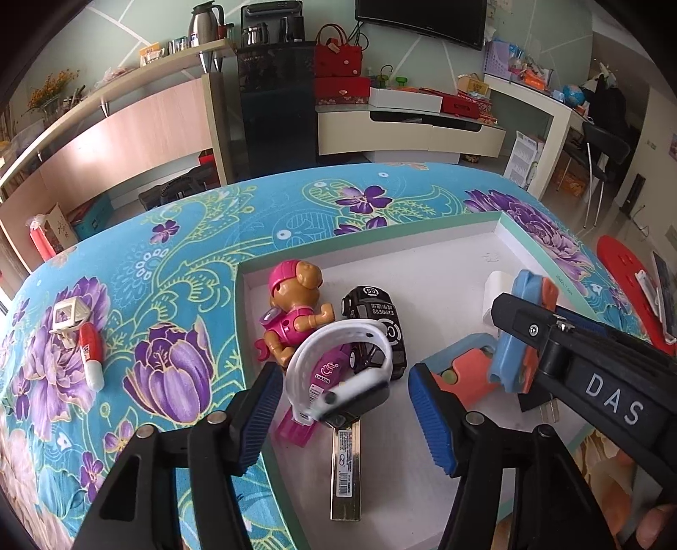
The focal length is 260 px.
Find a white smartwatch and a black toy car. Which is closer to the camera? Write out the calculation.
White smartwatch: pixel (349, 331), depth ≈ 13.1 cm
Black toy car: pixel (365, 302), depth ≈ 16.7 cm
Comparison: 13.1 < 16.7
Answer: white smartwatch
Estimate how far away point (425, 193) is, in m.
0.306
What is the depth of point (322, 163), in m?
1.274
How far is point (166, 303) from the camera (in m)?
0.198
